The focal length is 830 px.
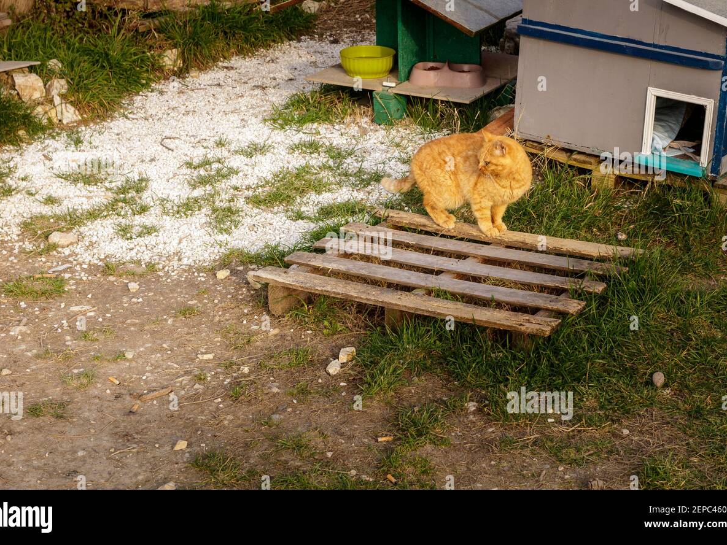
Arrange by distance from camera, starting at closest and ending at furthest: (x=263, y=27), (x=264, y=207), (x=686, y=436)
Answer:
(x=686, y=436) < (x=264, y=207) < (x=263, y=27)

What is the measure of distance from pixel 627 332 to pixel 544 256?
2.38 ft

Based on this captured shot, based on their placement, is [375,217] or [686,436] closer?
[686,436]

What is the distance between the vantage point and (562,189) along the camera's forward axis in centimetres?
570

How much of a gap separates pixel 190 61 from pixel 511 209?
4395mm

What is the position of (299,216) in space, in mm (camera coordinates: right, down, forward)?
(-466, -403, 6033)

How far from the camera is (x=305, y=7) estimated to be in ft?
33.1

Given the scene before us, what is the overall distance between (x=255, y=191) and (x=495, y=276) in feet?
8.05

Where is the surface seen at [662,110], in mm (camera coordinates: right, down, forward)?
(2124, -1148, 5911)

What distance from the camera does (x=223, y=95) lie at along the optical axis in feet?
26.7

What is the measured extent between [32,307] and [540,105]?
3.70 m

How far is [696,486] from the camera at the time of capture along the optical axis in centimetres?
363

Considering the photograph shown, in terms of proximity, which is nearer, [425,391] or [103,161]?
[425,391]

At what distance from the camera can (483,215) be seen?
5.11 metres

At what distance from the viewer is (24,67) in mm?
7502

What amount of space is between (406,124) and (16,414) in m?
4.24

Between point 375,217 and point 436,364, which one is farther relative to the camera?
point 375,217

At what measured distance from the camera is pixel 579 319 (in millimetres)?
4472

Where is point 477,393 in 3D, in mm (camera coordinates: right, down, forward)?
(588, 626, 4293)

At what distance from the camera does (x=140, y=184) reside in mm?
6556

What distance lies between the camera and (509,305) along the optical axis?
15.4ft

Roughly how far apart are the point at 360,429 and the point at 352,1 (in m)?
7.70

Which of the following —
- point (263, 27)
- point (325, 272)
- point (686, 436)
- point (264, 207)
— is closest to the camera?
point (686, 436)
